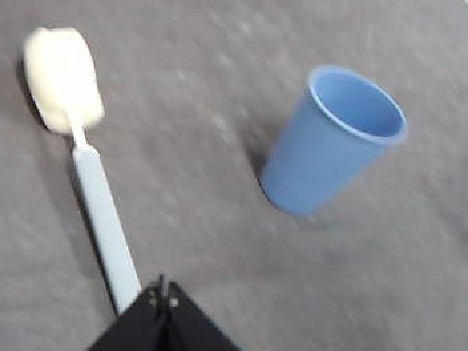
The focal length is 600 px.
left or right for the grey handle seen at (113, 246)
I'm going with left.
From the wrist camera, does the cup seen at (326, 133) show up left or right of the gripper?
Right, no doubt.
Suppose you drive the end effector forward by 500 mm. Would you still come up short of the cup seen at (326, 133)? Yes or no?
no
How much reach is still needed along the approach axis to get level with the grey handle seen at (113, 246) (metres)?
0.245 m or so.
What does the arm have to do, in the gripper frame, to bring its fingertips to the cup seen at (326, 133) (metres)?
In the end effector's own frame, reaching the cup seen at (326, 133) takes a move of 0.119 m to the right, 0.051 m down and 0.310 m forward.
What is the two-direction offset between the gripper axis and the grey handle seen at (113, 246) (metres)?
Move 0.033 m to the left and 0.110 m down.
